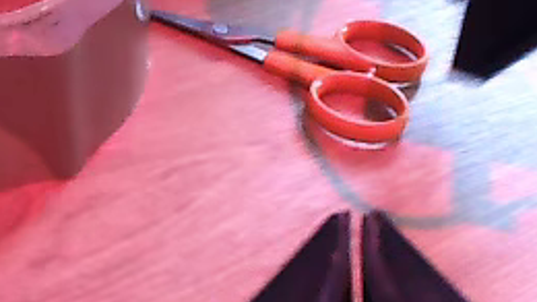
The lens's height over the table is twenty-one centimetres.
